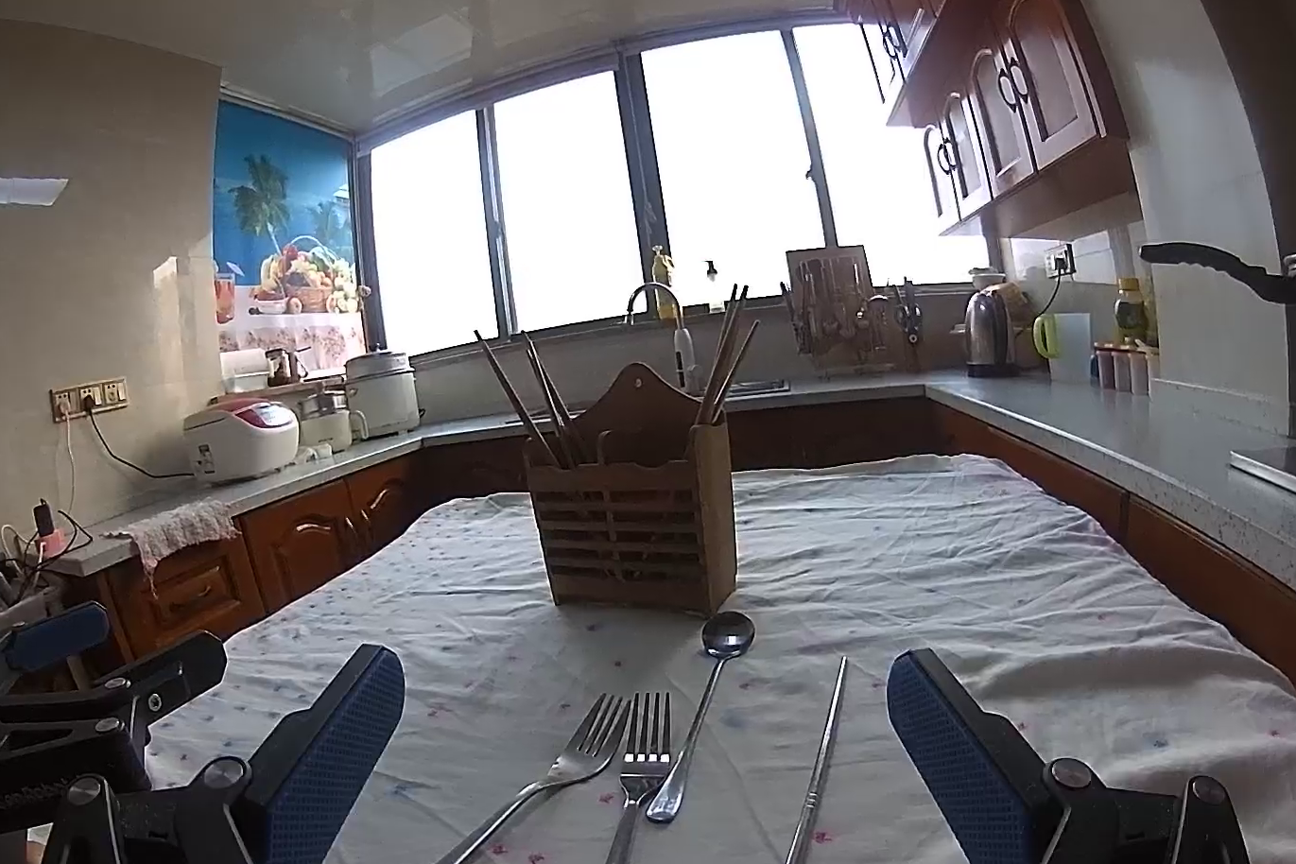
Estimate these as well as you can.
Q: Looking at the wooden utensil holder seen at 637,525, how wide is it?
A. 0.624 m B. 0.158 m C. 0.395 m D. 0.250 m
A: B.
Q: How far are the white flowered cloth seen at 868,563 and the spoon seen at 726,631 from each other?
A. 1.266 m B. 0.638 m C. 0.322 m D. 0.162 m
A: D.
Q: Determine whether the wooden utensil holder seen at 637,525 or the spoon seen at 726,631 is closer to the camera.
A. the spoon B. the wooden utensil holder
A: A.
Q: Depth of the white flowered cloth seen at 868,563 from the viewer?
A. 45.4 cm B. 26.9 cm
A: A.
